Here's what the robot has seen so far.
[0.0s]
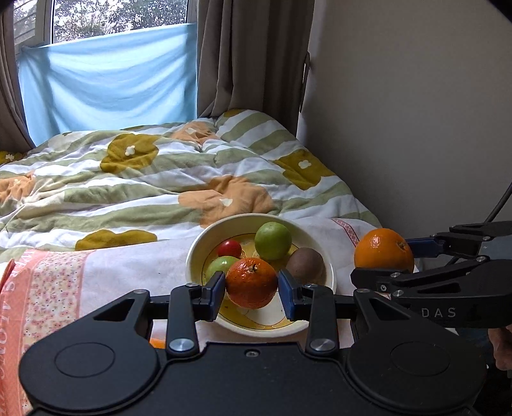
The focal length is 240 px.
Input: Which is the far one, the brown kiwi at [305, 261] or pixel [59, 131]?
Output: pixel [59, 131]
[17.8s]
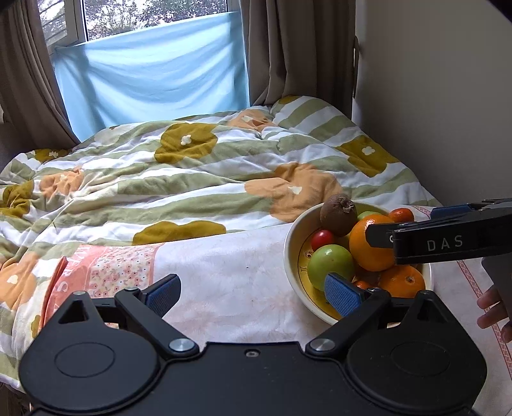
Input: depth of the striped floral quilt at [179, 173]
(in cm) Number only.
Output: 73.9
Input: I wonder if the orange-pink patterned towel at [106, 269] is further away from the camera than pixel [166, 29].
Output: no
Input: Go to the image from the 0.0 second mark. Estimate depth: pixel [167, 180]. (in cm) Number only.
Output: 74.8
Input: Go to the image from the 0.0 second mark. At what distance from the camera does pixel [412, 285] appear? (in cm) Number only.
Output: 11.6
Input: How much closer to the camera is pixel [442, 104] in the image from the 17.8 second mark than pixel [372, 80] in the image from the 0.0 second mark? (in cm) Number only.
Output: 16.6
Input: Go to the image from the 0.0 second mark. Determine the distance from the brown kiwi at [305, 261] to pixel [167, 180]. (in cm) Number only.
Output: 59.7
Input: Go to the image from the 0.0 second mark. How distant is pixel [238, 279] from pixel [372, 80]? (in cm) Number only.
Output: 103.1
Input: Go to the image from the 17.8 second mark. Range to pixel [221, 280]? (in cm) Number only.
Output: 28.5
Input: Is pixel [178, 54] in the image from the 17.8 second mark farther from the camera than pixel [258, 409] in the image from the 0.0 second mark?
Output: yes
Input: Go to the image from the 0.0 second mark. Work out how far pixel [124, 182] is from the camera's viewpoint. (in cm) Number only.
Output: 71.8
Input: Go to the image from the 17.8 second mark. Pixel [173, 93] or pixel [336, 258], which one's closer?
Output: pixel [336, 258]
